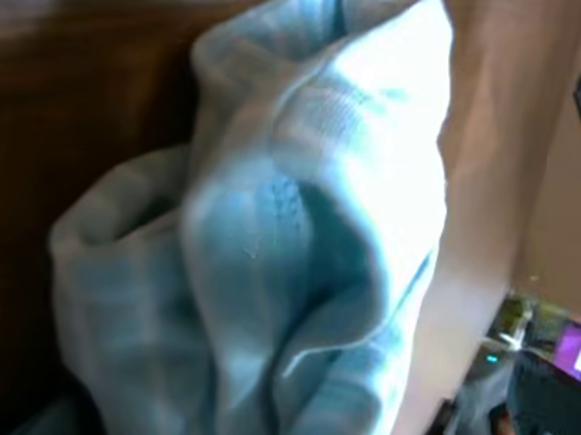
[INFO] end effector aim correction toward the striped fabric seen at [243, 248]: 1.1 centimetres to the left and 3.6 centimetres up.
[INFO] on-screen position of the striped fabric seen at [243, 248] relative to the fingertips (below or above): Above.
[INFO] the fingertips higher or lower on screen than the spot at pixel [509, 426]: Higher.
